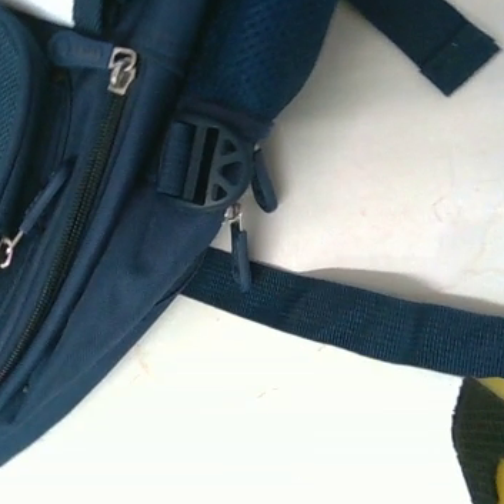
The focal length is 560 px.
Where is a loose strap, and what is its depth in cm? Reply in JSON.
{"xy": [386, 324], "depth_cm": 20.7}
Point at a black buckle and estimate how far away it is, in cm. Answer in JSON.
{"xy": [207, 160], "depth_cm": 18.9}
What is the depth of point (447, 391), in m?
0.20
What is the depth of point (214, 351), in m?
0.24
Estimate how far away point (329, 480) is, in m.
0.22
